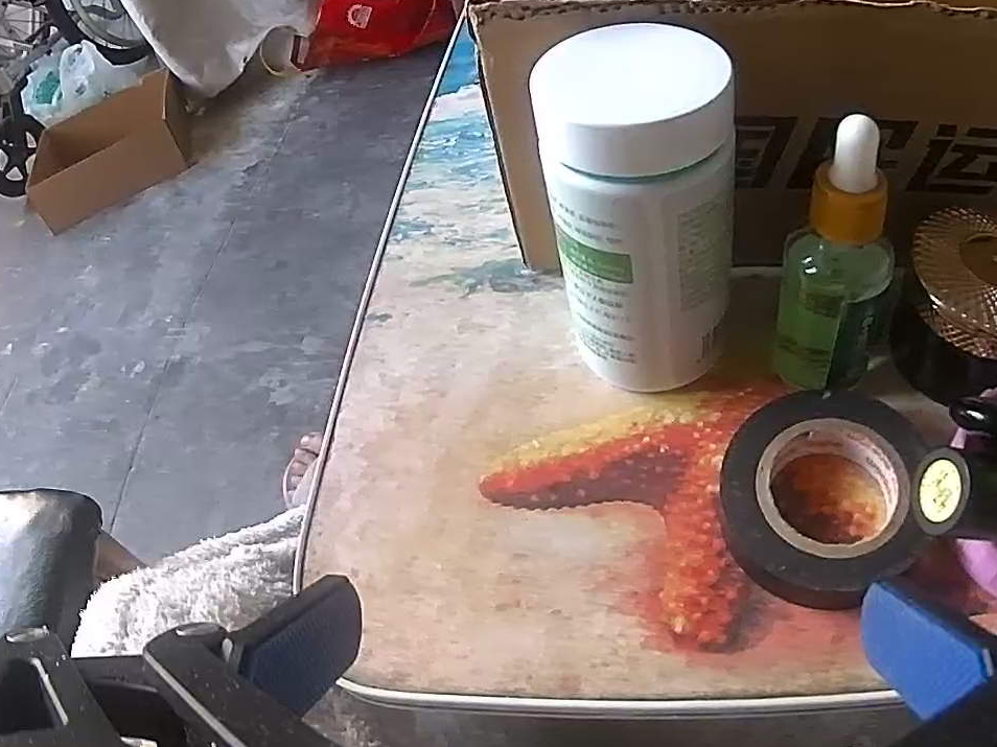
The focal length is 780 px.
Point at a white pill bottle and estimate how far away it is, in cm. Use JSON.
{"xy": [643, 212], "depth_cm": 19.7}
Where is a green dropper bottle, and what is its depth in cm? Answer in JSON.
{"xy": [836, 285], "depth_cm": 21.5}
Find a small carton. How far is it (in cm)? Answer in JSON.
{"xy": [110, 149], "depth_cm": 108.6}
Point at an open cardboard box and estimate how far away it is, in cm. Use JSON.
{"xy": [899, 149], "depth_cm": 23.7}
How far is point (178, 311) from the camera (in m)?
0.99
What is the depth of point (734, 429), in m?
0.25
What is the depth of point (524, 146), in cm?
24.6
